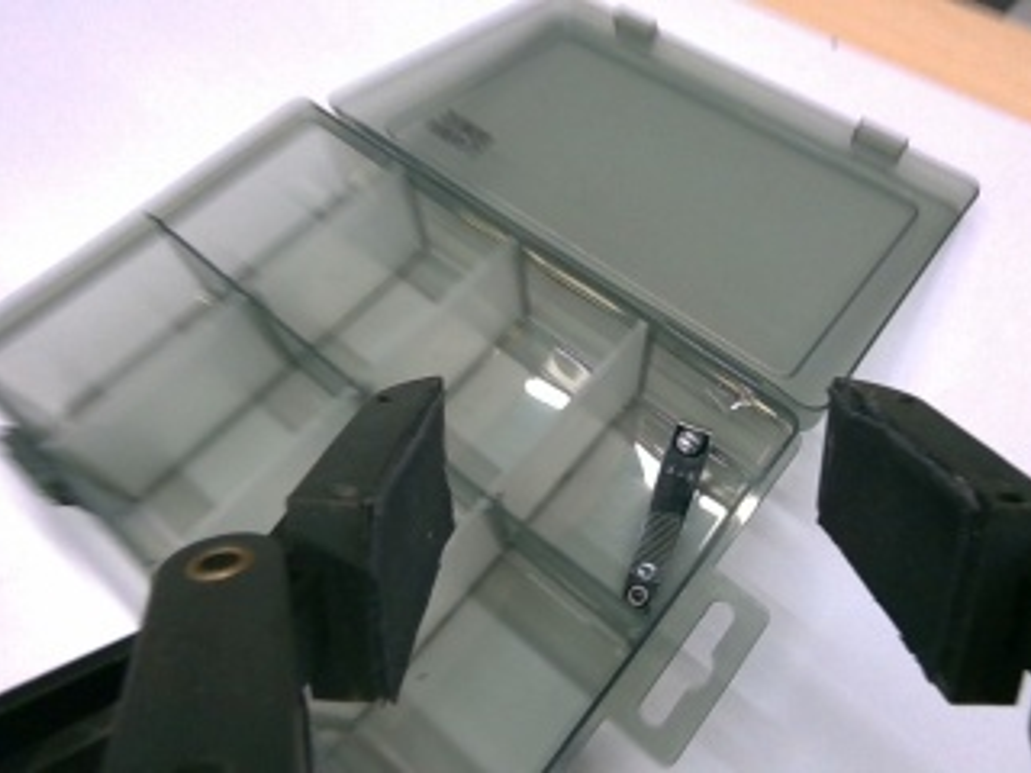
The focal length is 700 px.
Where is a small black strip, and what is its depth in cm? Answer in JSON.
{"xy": [665, 516], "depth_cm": 20.1}
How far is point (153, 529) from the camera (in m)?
0.209
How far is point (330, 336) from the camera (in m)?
0.240
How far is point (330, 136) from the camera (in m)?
0.243
